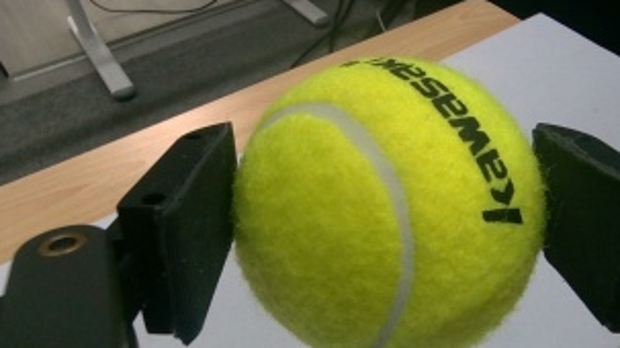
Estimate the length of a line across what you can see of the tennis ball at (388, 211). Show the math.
Actual size ≈ 5.6 cm
Endpoints: (234, 211), (543, 211)
Size in the image = 543 - 234 = 309 px
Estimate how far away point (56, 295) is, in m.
0.061
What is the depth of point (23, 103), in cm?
139.8
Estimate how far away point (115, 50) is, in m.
1.606
